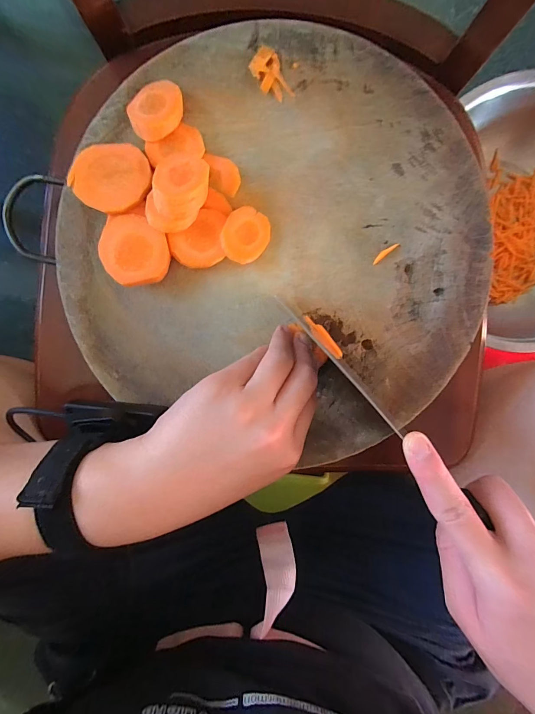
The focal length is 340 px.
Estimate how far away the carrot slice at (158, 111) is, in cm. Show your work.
Edge pixels: (155, 81), (155, 142)
Real size: about 4.5 cm
Apparent size = 142 - 81 = 61 px
Depth = focal length * real size / apparent size = 340 * 4.5 / 61 = 25.1 cm
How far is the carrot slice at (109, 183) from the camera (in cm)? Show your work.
Edge pixels: (66, 179), (151, 179)
Real size: about 6.3 cm
Apparent size = 151 - 66 = 85 px
Depth = focal length * real size / apparent size = 340 * 6.3 / 85 = 25.2 cm
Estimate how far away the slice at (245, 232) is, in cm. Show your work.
Edge pixels: (244, 206), (244, 265)
Real size: about 4.6 cm
Apparent size = 265 - 206 = 59 px
Depth = focal length * real size / apparent size = 340 * 4.6 / 59 = 26.5 cm
